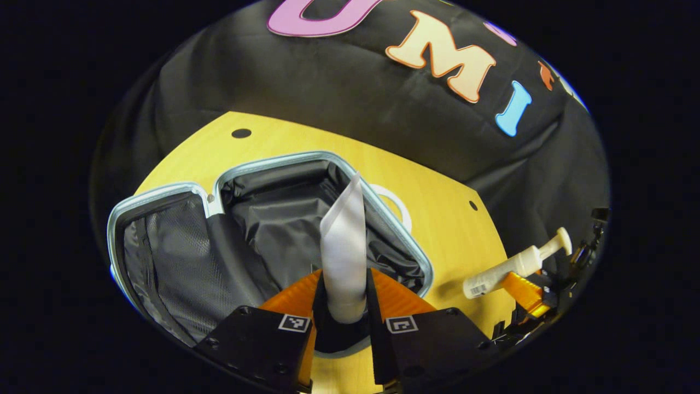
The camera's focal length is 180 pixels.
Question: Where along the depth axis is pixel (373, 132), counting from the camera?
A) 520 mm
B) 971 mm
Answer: A

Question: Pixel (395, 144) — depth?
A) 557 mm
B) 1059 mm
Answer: A

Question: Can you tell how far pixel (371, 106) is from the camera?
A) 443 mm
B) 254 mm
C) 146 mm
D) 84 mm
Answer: A

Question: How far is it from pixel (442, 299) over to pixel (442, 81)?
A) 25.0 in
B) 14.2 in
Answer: A

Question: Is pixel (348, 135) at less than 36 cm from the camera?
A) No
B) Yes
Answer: A

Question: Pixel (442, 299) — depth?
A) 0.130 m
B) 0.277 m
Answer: B

